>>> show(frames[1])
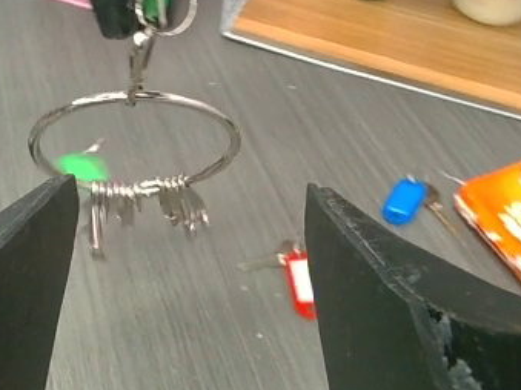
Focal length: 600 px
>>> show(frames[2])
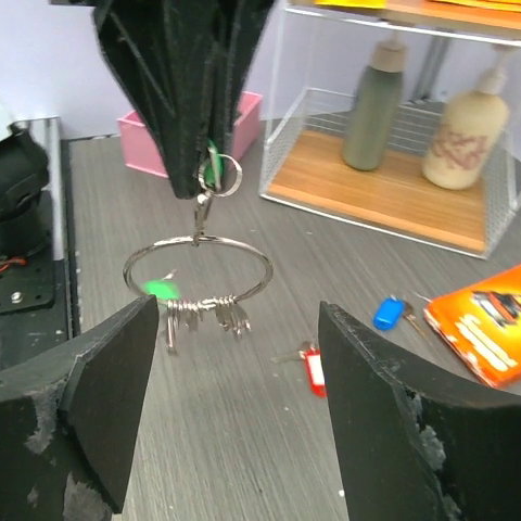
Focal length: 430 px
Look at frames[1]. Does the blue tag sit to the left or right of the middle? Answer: Right
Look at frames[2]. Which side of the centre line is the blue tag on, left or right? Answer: Right
